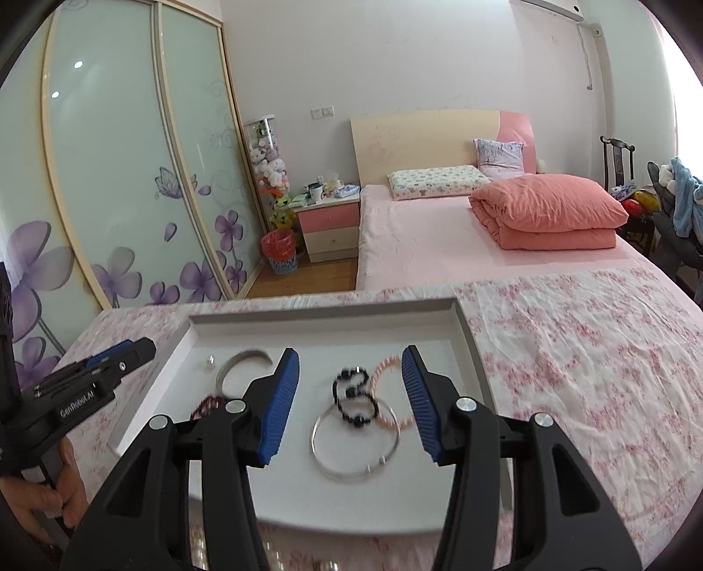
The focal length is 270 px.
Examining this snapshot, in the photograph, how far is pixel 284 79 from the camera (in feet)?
5.211

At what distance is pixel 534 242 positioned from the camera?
87.5 centimetres

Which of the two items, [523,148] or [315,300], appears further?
[523,148]

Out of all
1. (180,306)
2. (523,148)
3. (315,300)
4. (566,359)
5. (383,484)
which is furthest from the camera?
(523,148)

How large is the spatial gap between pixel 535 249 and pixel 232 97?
2262 mm

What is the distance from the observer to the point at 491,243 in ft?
3.288

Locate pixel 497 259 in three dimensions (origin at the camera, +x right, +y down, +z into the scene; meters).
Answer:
(0.543, -0.095, 0.905)

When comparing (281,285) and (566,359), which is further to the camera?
(281,285)

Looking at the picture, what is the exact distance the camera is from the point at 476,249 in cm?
98.6

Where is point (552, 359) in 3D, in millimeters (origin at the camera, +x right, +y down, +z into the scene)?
(190, 70, 198)

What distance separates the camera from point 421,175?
65.50 inches

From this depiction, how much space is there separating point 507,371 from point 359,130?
6.424 ft

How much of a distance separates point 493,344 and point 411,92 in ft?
6.715

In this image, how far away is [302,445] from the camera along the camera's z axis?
0.182 metres

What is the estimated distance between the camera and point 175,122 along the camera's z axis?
41.43 inches

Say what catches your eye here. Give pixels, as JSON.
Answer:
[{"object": "thin silver ring bangle", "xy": [356, 439]}, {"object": "black bead bracelet", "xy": [354, 398]}, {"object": "pink pearl bracelet", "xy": [389, 395]}]

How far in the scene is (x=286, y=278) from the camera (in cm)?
191.5

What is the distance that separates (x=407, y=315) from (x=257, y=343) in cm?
16.6
